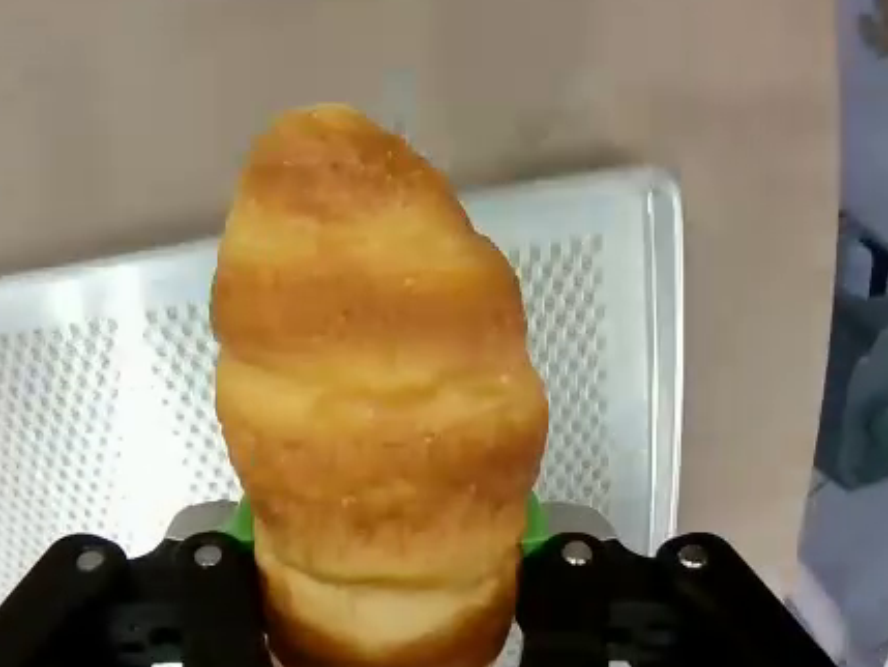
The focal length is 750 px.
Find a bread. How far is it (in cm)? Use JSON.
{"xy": [386, 411], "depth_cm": 9.1}
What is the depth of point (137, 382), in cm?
28.2
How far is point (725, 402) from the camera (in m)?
0.304
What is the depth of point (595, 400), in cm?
29.7
